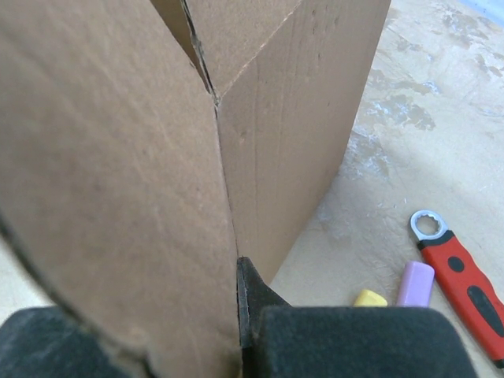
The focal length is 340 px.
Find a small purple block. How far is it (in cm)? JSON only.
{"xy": [418, 275], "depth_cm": 29.0}
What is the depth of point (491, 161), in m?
0.35
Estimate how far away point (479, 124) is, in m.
0.37
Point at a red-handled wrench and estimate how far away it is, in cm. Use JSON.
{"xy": [464, 283], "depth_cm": 28.3}
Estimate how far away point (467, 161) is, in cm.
35.0
